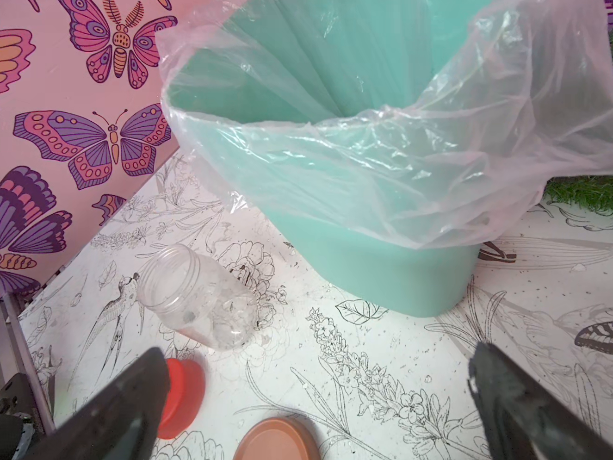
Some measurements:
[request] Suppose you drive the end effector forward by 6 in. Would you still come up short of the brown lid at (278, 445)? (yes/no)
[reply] no
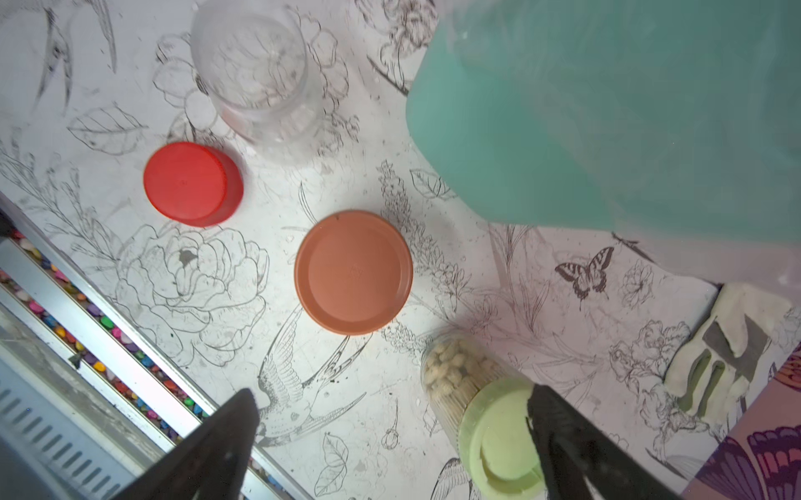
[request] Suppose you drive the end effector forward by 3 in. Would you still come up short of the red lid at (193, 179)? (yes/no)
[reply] yes
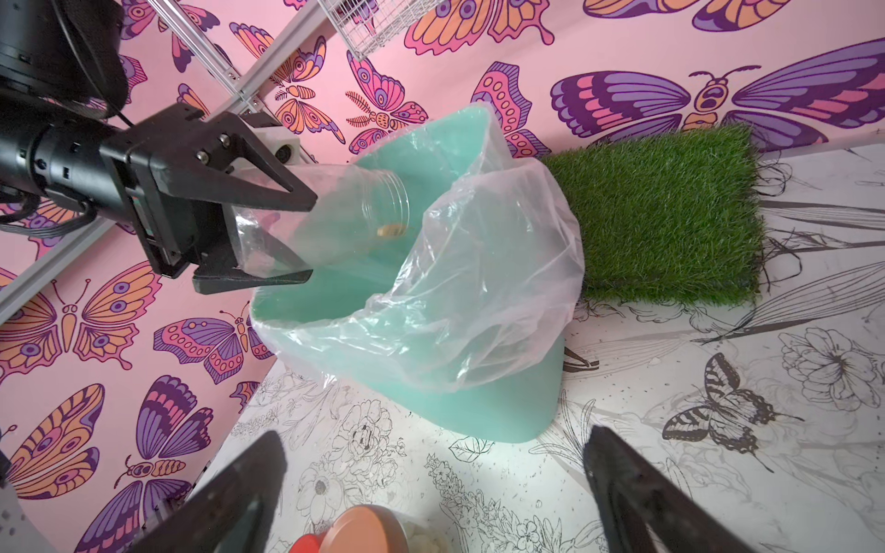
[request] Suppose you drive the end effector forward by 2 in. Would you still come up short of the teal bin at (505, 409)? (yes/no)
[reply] yes
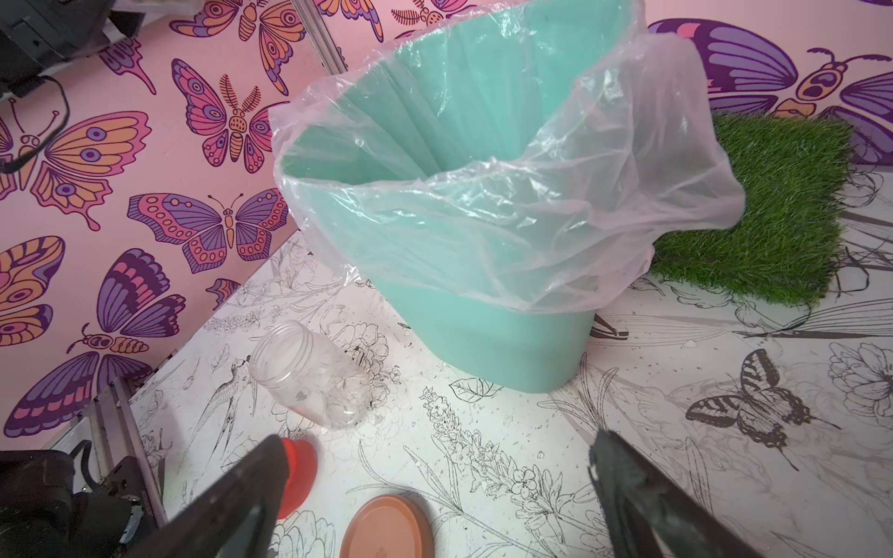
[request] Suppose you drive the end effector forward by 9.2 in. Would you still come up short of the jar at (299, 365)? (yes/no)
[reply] no
